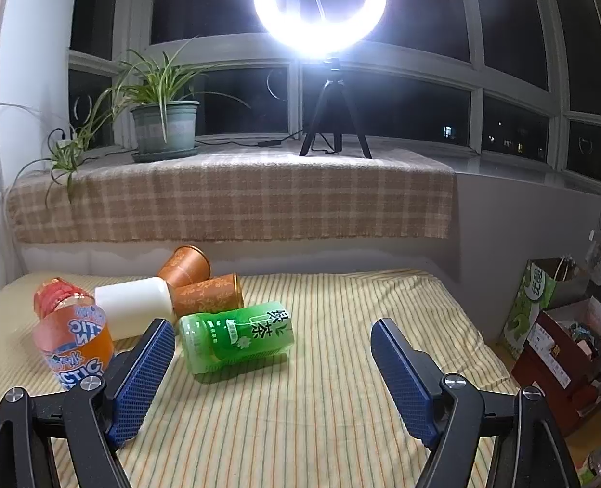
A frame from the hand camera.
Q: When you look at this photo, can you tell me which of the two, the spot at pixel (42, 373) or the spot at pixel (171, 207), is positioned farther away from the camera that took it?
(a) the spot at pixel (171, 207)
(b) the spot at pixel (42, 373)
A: (a) the spot at pixel (171, 207)
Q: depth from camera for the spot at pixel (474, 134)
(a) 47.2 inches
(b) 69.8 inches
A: (a) 47.2 inches
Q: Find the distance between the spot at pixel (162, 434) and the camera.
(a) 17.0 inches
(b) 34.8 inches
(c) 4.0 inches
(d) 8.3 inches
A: (d) 8.3 inches
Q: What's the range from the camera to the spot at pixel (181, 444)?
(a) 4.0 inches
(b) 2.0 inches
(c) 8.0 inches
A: (c) 8.0 inches
